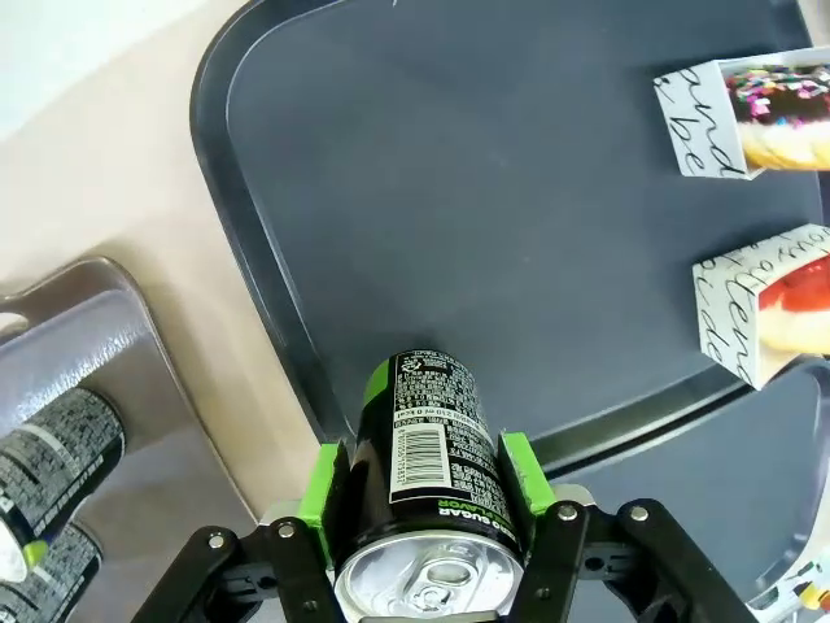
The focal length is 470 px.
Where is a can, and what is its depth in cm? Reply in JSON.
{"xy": [428, 545], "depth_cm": 9.6}
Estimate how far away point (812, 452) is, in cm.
27.6
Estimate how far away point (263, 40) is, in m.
0.172
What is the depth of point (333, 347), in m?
0.222
